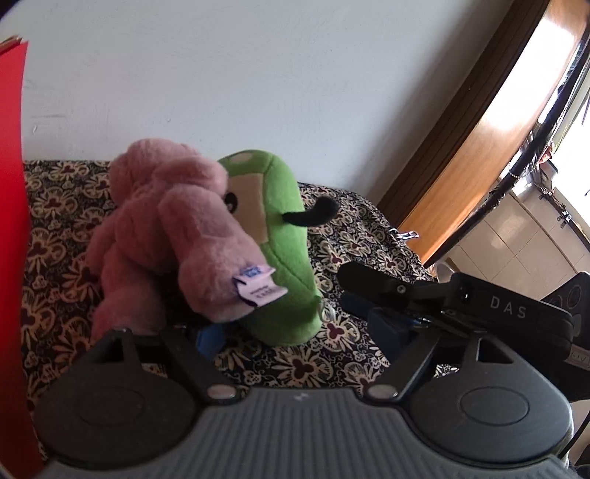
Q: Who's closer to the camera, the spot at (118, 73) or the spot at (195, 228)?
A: spot at (195, 228)
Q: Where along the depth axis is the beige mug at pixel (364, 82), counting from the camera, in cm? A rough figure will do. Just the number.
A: Not in view
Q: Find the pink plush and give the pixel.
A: (166, 236)
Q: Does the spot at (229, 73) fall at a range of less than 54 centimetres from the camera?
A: Yes
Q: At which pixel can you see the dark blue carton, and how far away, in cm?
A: Not in view
